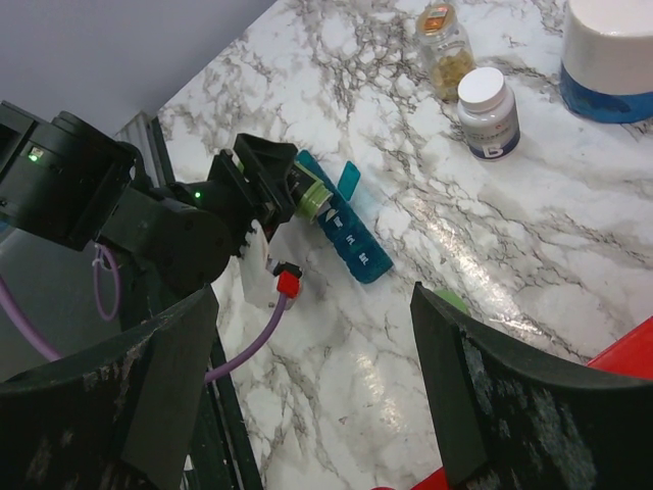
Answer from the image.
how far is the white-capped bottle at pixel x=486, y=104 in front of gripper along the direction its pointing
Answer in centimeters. 23.2 centimeters.
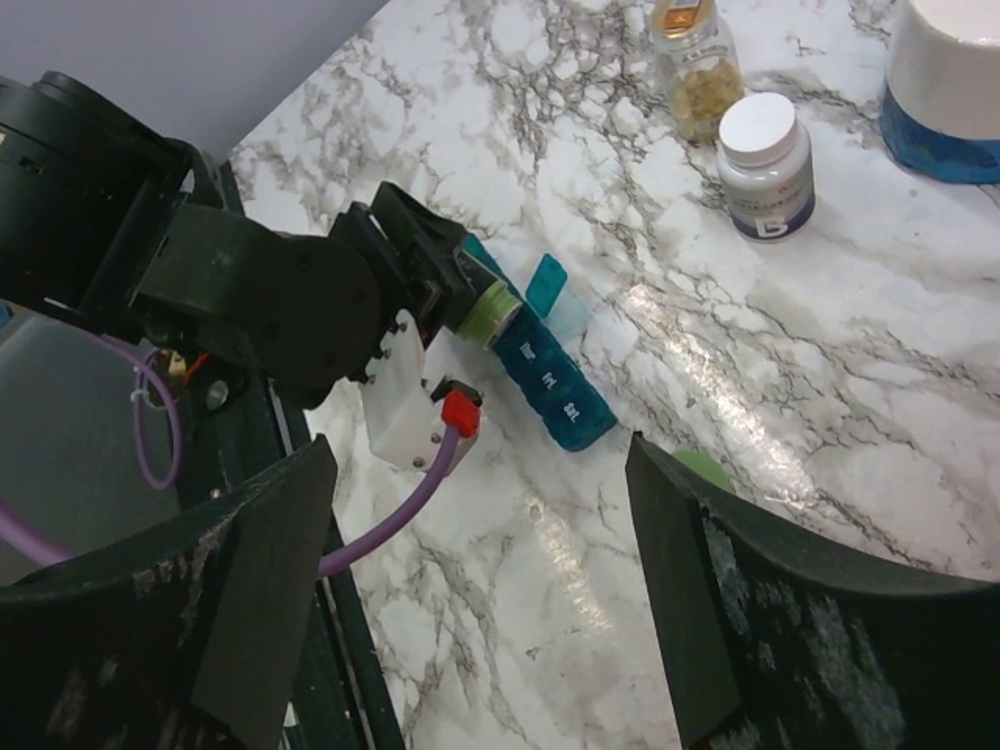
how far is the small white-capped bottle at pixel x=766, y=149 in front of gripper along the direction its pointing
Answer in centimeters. 21.7 centimeters.
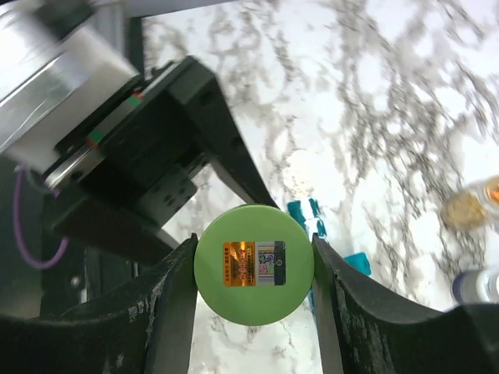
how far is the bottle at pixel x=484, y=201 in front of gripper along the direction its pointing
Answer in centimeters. 14.4 centimeters.
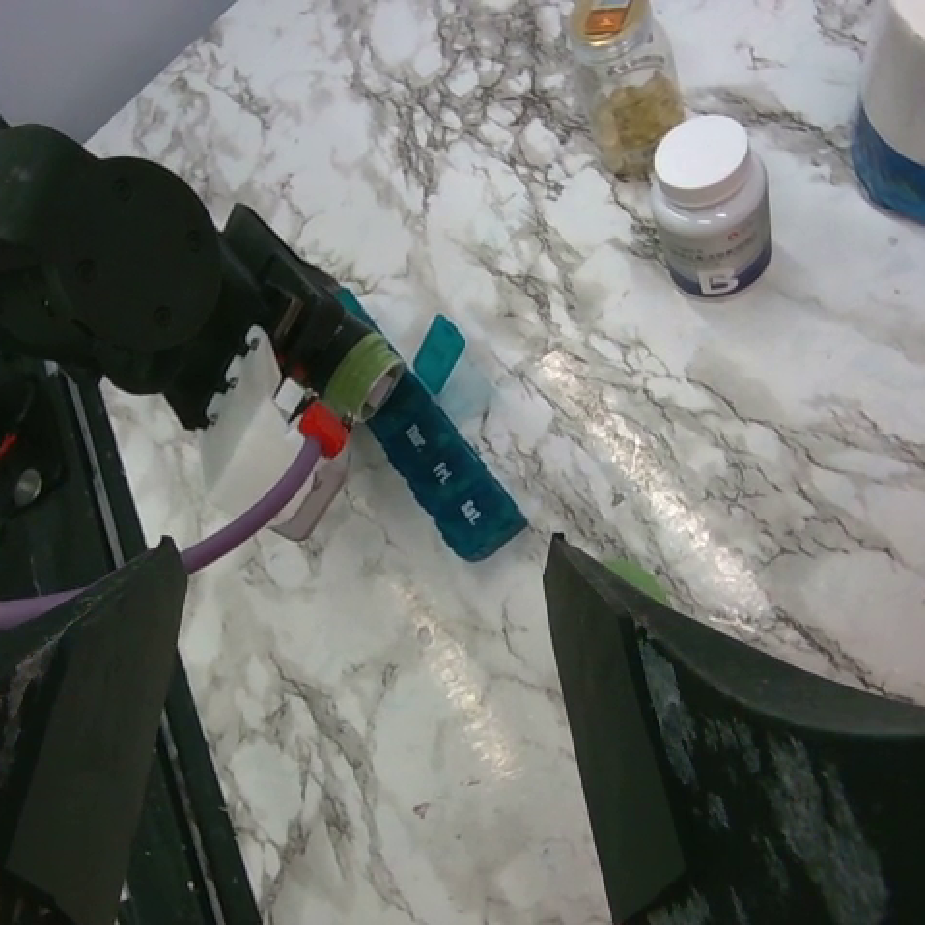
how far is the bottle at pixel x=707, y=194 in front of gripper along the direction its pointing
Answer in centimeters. 21.5 centimeters.
